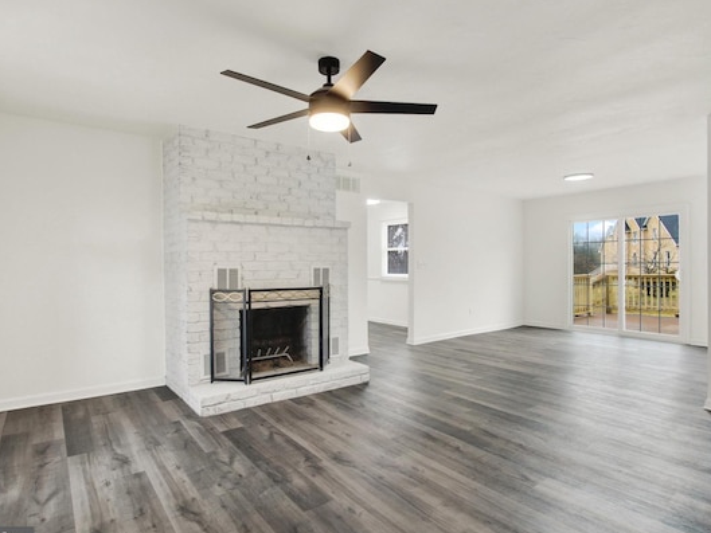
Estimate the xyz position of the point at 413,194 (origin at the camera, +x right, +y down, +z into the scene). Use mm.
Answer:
(929, -1153, 6591)

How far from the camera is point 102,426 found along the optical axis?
3414 mm

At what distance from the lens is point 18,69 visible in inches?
116

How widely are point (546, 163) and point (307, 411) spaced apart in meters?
4.26

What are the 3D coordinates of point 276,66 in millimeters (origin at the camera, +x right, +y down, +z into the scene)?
(-532, -1353, 2843)

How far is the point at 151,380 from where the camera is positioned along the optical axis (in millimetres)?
4469

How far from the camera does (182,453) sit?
2912 mm

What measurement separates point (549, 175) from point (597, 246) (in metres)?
2.36

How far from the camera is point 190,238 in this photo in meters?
3.96

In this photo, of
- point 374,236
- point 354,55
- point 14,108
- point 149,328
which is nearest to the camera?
point 354,55

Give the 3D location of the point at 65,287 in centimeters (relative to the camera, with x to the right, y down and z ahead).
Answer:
(-276, 21, 407)

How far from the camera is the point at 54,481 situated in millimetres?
2569

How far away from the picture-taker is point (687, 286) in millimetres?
6305

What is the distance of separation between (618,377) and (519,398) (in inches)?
59.3

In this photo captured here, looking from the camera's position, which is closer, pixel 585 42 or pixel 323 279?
pixel 585 42

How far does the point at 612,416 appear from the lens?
3.41 m

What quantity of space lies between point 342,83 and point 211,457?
2545 millimetres

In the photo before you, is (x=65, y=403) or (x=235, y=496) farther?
(x=65, y=403)

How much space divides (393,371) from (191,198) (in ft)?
9.73

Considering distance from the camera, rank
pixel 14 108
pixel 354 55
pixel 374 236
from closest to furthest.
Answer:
1. pixel 354 55
2. pixel 14 108
3. pixel 374 236

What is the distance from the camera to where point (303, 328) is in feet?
15.3

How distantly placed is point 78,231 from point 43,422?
5.72 feet

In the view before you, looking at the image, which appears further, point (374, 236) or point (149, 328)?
point (374, 236)
